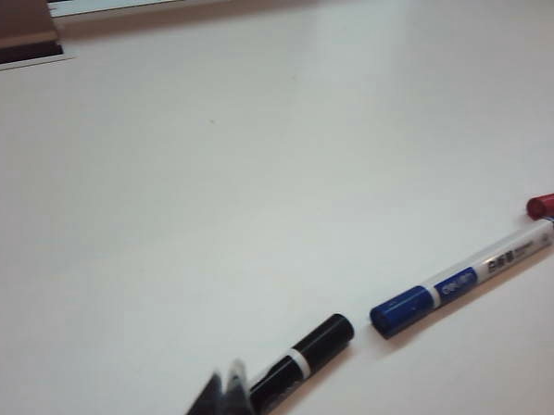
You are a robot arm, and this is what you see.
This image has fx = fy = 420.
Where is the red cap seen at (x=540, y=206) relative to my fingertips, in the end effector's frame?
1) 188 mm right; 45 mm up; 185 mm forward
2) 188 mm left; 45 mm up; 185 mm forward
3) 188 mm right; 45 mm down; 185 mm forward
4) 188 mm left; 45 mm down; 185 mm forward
3
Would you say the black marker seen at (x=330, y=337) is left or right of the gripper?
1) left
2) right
2
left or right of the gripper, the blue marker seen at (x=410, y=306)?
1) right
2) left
1
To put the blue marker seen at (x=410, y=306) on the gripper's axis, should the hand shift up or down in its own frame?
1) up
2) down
2
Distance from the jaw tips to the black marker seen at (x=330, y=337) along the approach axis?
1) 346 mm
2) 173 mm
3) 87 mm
3
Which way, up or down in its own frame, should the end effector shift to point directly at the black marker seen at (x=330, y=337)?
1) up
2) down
2
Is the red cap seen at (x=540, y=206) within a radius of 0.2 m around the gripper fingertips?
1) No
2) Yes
1
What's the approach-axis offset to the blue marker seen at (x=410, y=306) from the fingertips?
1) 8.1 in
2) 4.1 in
2
